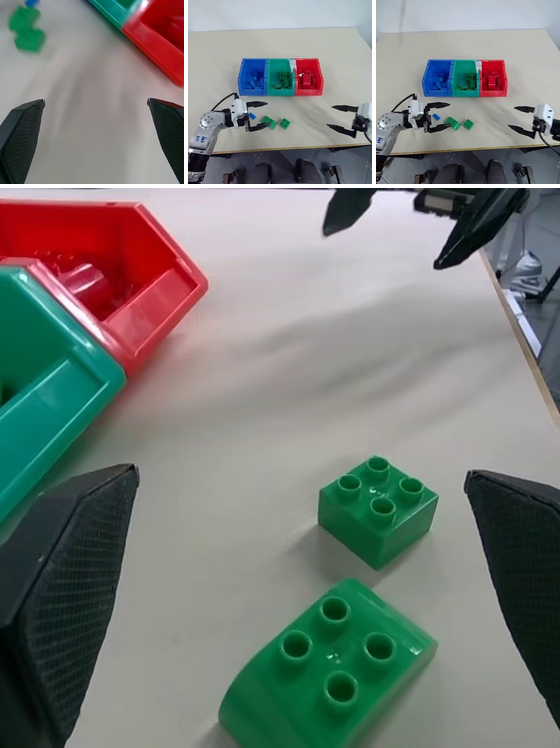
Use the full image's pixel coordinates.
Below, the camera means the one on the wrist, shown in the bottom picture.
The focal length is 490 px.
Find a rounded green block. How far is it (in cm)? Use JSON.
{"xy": [330, 660], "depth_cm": 13.1}
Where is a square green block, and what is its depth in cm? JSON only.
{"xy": [379, 513], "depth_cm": 17.9}
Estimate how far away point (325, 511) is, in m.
0.19
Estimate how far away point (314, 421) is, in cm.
24.8
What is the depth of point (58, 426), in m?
0.20
